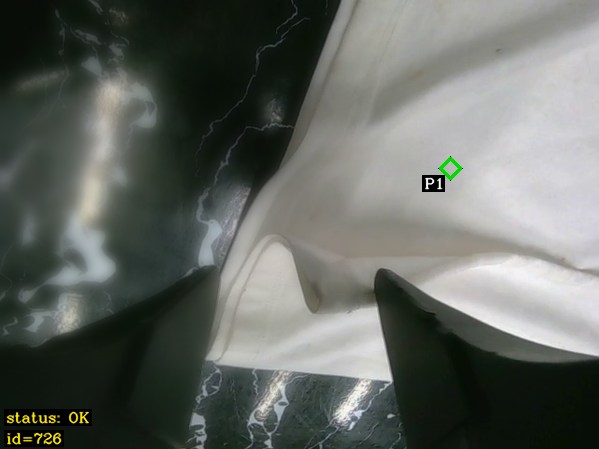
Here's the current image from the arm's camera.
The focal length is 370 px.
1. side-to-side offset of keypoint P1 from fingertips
Right 7.6 cm
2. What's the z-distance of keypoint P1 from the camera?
About 18.2 cm
